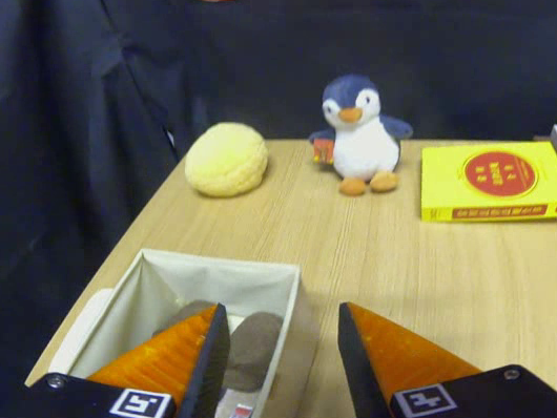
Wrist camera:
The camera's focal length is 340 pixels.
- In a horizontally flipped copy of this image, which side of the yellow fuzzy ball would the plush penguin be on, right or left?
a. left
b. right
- a. left
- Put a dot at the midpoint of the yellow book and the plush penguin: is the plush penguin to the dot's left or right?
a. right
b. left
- b. left
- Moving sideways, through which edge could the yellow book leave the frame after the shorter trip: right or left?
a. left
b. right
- b. right
